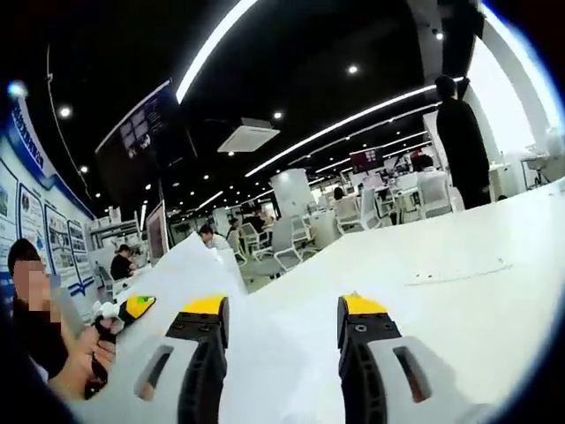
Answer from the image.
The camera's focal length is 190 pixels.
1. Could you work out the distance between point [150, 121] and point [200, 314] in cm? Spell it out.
Seventy-seven centimetres.
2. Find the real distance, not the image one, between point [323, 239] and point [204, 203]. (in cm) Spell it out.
Three hundred twenty-three centimetres.
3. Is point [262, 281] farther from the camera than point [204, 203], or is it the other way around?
Point [204, 203].
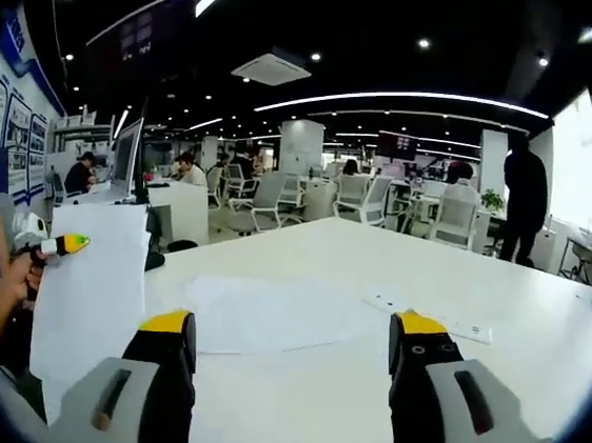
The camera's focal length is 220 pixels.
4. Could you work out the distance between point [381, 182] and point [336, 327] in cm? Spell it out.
One hundred eighty-nine centimetres.
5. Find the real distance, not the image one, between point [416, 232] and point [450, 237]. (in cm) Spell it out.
One hundred eighty centimetres.
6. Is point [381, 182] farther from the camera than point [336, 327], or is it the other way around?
Point [381, 182].
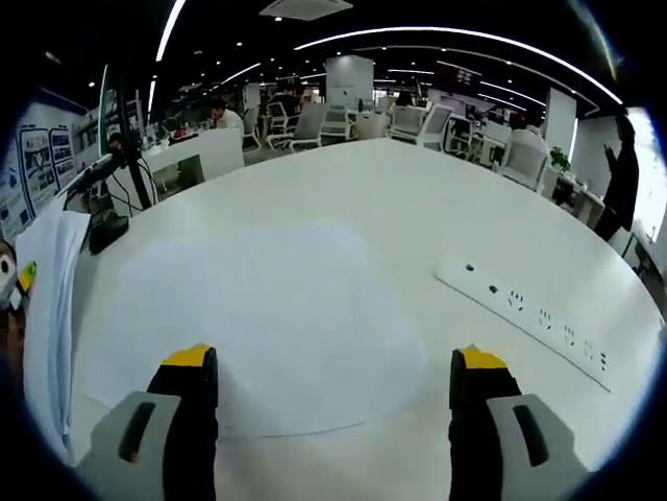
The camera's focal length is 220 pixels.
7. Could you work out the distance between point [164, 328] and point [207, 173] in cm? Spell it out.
One hundred eighty-four centimetres.
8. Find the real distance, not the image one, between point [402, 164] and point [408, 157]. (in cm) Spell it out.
Nine centimetres.
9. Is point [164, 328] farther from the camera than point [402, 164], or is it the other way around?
Point [402, 164].
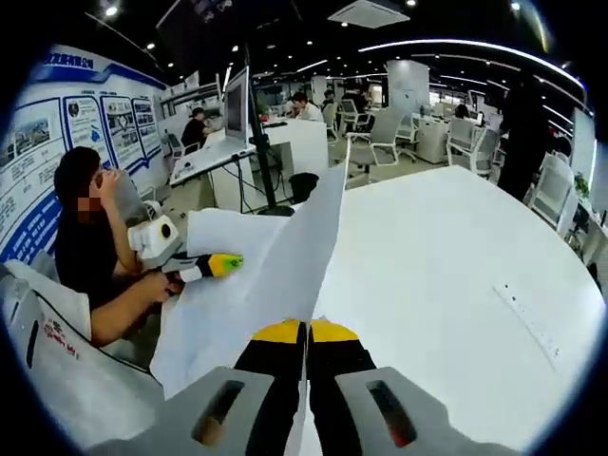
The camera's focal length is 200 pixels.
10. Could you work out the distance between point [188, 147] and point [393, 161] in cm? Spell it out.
Three hundred eleven centimetres.
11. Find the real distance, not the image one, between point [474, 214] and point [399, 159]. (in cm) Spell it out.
Three hundred one centimetres.
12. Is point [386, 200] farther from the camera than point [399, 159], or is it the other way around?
Point [399, 159].
